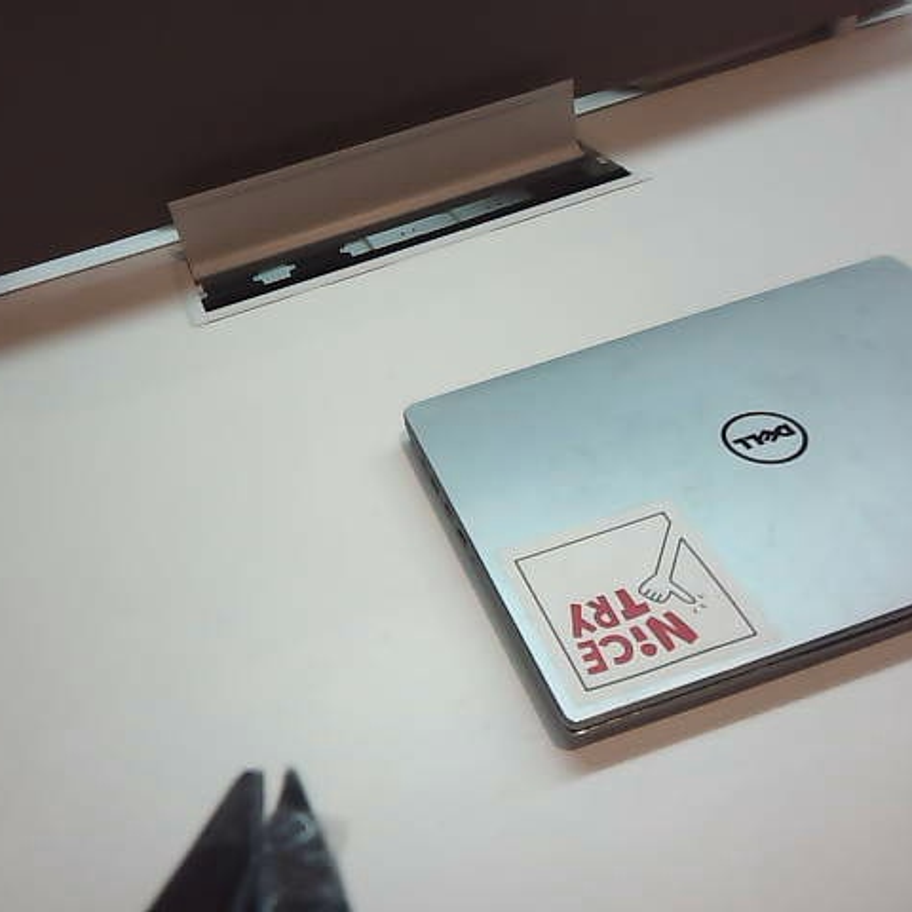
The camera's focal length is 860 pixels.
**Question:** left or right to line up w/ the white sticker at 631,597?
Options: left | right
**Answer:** right

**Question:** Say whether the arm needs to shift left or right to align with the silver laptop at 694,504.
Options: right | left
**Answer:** right

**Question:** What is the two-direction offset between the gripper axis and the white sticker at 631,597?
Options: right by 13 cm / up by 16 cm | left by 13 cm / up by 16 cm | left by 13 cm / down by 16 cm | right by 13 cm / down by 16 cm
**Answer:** right by 13 cm / down by 16 cm

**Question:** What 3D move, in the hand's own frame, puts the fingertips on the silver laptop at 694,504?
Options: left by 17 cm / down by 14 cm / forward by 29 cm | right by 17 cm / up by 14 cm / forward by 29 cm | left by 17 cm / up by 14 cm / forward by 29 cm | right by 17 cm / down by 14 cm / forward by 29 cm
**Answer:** right by 17 cm / down by 14 cm / forward by 29 cm

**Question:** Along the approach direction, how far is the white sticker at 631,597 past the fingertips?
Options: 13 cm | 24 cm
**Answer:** 24 cm

